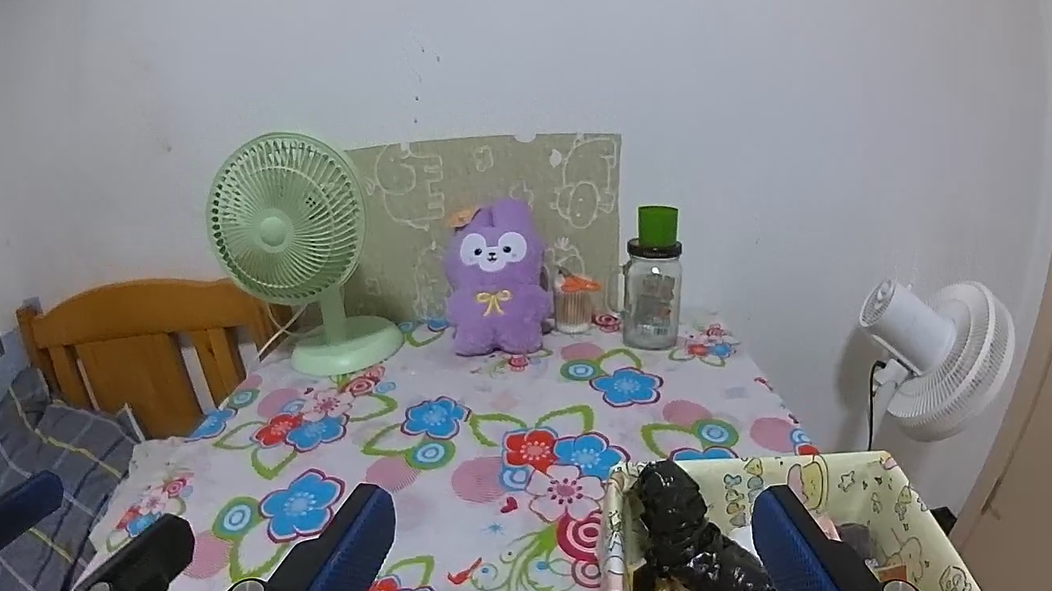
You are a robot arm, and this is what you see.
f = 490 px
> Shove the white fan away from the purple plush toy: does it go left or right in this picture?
right
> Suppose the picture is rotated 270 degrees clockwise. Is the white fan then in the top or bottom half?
top
